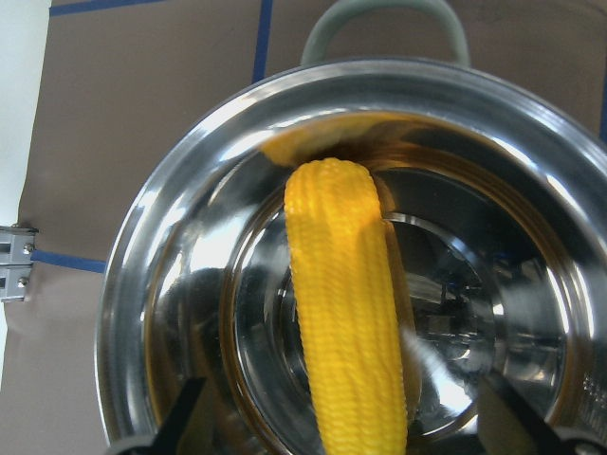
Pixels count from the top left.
Shift needed to aim at the pot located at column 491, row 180, excluding any forward motion?
Answer: 2.8 inches to the right, 3.0 inches up
Sighting down the gripper, is the corn located at column 340, row 264 within 0.92 inches of that line?
Answer: no
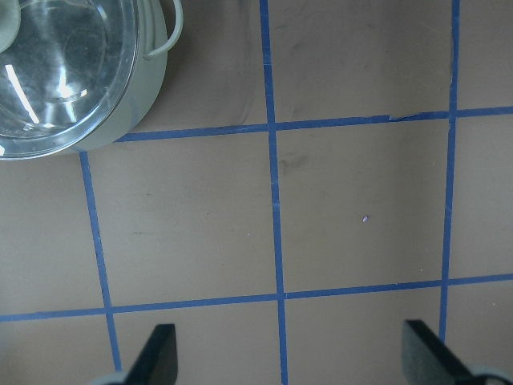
Shift needed to aim at the pot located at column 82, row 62, excluding any forward motion?
Answer: 7.3 inches to the left, 6.6 inches up
